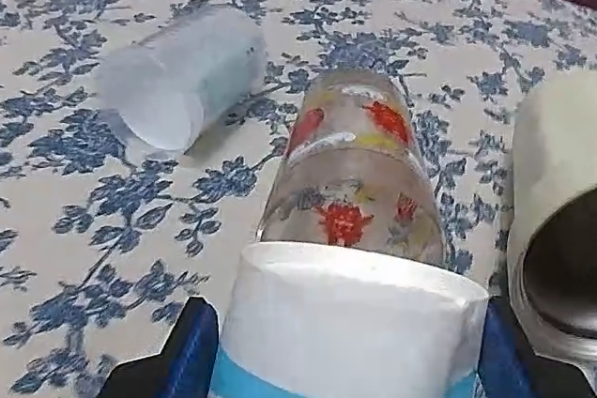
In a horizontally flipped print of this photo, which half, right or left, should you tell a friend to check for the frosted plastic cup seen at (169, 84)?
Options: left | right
right
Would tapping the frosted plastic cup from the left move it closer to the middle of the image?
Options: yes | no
yes
